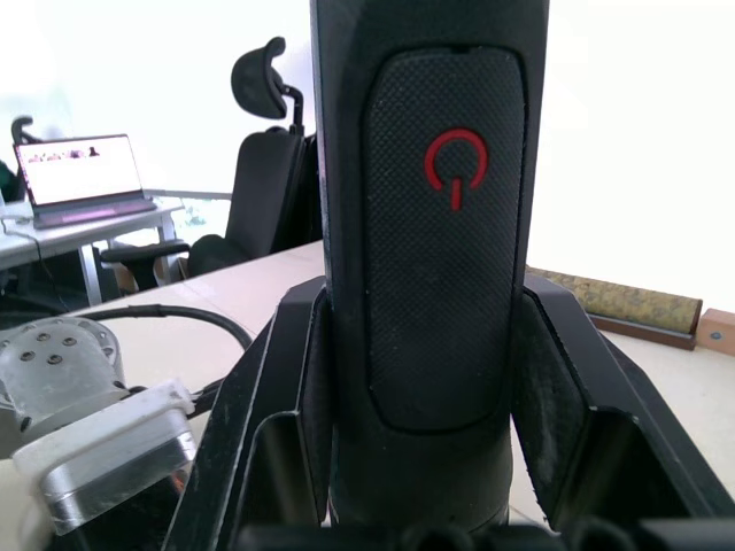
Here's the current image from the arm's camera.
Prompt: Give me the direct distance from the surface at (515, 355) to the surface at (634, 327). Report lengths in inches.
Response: 21.1 in

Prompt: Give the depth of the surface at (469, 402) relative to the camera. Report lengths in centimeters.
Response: 7.8 cm

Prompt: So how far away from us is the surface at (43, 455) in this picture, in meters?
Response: 0.134 m

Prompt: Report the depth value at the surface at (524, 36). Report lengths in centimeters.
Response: 6.2 cm

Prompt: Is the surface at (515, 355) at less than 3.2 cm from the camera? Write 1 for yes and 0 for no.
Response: 0

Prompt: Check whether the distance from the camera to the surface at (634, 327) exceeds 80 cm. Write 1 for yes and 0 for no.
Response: 0

